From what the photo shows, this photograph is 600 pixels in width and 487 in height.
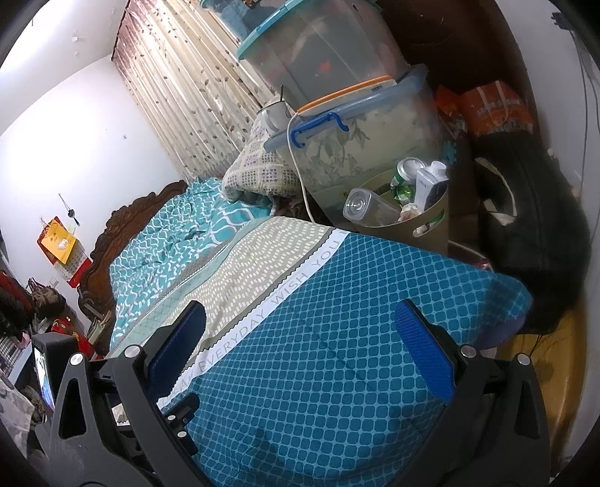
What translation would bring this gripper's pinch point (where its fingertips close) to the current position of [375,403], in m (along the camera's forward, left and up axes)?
(0.023, -0.064, -0.102)

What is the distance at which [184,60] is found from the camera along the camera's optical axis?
1.198 m

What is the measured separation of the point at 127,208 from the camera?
6.137ft

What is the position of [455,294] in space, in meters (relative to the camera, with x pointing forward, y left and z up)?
(0.186, -0.154, -0.054)

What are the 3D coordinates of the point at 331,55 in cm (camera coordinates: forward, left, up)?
(41.2, -7.6, 43.9)

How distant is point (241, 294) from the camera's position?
1.387 ft

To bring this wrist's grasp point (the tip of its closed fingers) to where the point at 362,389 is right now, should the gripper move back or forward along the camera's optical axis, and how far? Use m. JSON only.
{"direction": "forward", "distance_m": 0.041}

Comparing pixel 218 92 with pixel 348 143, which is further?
pixel 218 92

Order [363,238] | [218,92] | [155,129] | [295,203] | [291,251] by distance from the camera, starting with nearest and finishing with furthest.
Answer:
[363,238]
[291,251]
[295,203]
[218,92]
[155,129]

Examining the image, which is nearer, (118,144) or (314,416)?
(314,416)

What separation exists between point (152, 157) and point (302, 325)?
2.657 metres

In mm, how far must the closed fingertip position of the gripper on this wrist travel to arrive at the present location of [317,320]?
155

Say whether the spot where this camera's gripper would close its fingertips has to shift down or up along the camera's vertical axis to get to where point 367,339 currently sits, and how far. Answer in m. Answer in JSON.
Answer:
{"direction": "down", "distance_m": 0.064}

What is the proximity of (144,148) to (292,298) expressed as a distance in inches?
104.45

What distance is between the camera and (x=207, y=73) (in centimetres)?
123.5

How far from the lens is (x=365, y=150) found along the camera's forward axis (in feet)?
1.626

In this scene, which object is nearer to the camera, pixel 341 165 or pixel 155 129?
pixel 341 165

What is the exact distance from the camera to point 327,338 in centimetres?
24.0

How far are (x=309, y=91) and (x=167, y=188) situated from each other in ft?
7.352

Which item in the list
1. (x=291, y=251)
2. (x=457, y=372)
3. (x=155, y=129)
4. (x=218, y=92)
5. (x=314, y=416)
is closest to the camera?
(x=457, y=372)

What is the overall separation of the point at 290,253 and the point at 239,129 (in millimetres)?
1463

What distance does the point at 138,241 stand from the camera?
1813mm

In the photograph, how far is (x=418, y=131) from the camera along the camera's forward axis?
1.357 feet

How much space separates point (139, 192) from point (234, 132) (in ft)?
4.341

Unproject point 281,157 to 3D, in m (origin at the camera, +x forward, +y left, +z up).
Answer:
(0.734, 0.060, 0.276)

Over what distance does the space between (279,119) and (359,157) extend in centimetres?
24.5

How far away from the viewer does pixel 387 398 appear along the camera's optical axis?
151 mm
